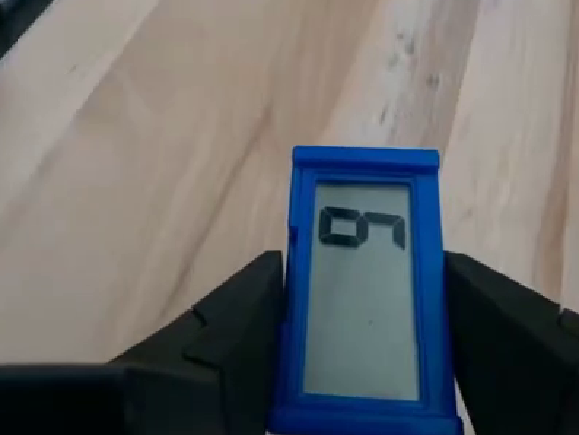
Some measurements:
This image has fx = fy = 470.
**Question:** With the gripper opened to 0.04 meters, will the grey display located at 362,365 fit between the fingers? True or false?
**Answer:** true

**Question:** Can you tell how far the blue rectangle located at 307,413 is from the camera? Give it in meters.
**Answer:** 0.083 meters

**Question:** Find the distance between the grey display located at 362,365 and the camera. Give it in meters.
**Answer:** 0.089 meters

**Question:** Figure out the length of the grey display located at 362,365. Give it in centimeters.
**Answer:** 4.4 centimeters

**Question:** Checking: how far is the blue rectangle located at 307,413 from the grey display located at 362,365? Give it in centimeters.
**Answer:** 1.3 centimeters

